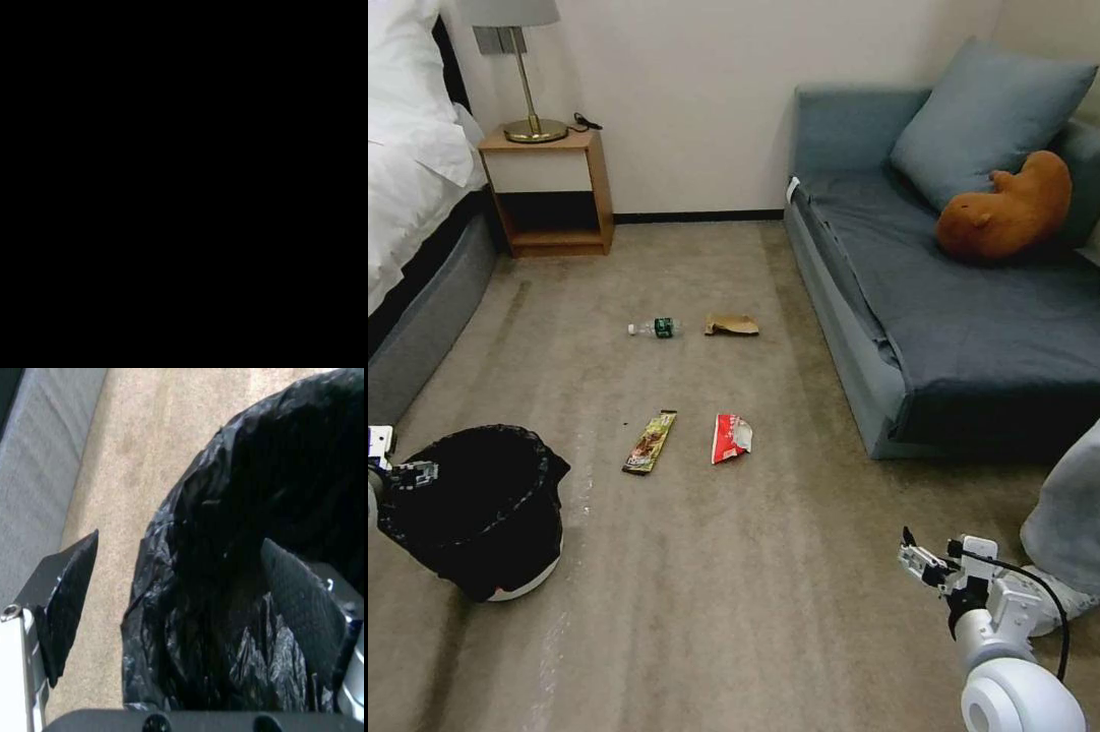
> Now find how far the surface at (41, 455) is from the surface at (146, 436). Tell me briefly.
Close to 22.9 centimetres.
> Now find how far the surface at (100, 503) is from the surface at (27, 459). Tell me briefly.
Close to 16.6 centimetres.
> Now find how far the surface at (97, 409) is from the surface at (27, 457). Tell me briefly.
Close to 27.0 centimetres.
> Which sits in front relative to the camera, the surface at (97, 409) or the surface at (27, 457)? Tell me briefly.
The surface at (27, 457).
